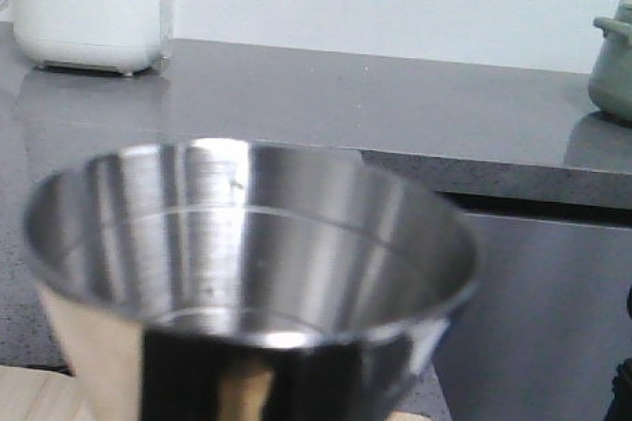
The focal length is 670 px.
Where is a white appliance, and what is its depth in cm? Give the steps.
Location: (92, 35)
Opposite edges: (14, 38), (171, 38)
Apparent size = 171 - 14 = 157 px
True size ~ 22.5 cm
Distance = focal length * true size / apparent size = 670 * 22.5 / 157 = 96.0 cm
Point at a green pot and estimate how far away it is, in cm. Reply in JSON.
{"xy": [625, 67], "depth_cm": 86.9}
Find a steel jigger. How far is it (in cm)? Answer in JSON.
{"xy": [246, 298], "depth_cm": 12.0}
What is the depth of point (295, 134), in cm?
76.9
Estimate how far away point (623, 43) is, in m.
0.871
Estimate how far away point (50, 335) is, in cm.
37.9
